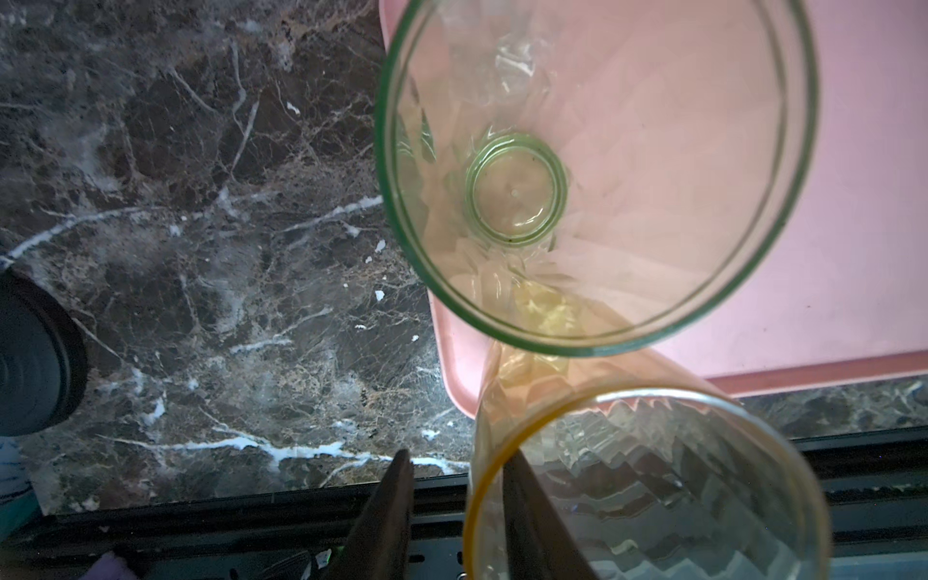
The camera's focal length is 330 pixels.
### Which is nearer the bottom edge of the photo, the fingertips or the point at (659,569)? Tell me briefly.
The point at (659,569) is closer to the bottom edge than the fingertips.

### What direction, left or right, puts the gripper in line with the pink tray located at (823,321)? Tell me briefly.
Right, no doubt.

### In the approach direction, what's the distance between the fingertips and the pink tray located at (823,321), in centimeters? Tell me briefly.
The pink tray located at (823,321): 10.5 centimeters.

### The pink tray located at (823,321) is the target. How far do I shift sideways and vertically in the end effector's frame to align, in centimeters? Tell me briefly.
Shift 23.0 centimeters to the right and 2.4 centimeters down.

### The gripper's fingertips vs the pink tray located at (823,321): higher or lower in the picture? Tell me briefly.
The gripper's fingertips are lower in the picture.

